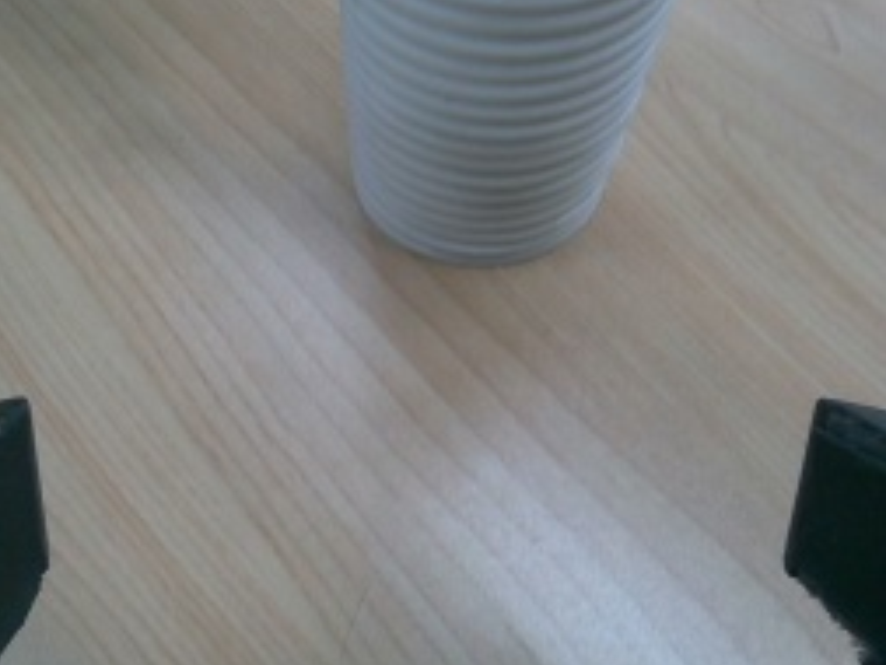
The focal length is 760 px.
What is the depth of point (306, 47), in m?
0.248
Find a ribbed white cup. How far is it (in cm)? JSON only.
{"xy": [499, 47], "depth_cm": 14.1}
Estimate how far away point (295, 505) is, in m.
0.178
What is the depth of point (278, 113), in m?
0.235
